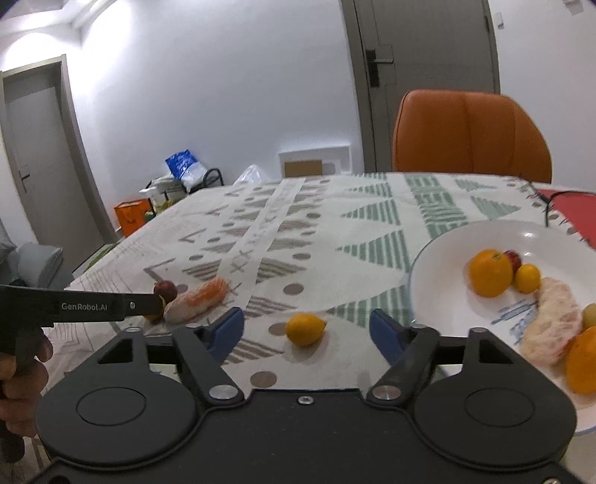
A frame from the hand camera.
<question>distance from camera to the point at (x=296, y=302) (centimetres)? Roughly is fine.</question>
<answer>I'd estimate 23 centimetres.</answer>
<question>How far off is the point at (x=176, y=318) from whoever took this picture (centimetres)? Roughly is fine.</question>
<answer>22 centimetres.</answer>
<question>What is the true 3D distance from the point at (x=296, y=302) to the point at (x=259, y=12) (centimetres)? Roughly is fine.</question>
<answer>That's roughly 180 centimetres.</answer>
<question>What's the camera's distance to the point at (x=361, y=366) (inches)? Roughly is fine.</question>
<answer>The depth is 7 inches.</answer>
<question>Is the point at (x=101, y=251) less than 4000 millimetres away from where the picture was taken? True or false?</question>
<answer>True.</answer>
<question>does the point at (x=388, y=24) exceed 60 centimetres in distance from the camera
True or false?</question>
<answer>True.</answer>
